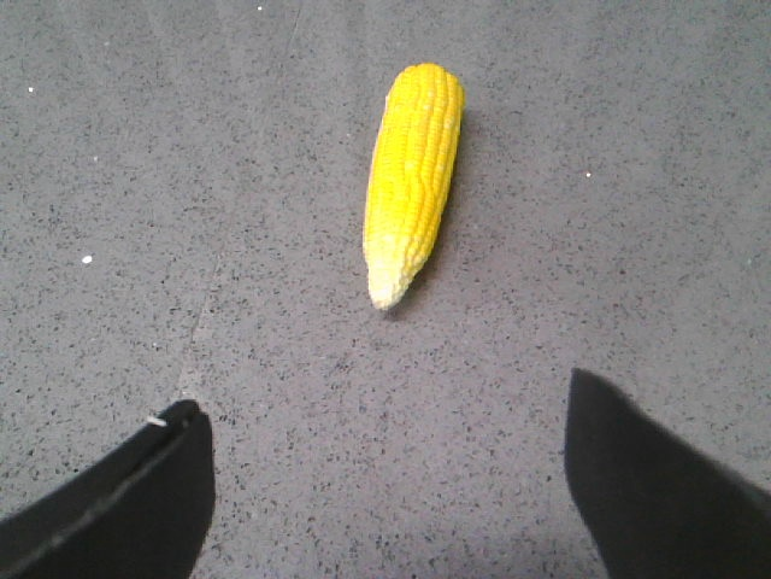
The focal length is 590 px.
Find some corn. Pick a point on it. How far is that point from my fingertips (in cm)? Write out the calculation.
Where the fingertips would meet: at (396, 438), depth ~ 11.7 cm
Corn: at (413, 157), depth ~ 34.3 cm
Forward = object depth - fingertip depth = 34.3 - 11.7 = 22.6 cm
Right of the fingertips ~ 1.6 cm
Down from the fingertips ~ -10.0 cm
Distance = sqrt(forward**2 + right**2 + down**2) = sqrt(22.6**2 + 1.6**2 + (-10.0)**2) = 24.8 cm
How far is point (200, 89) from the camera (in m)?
0.46
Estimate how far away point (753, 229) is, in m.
0.36
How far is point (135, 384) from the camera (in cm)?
30.8
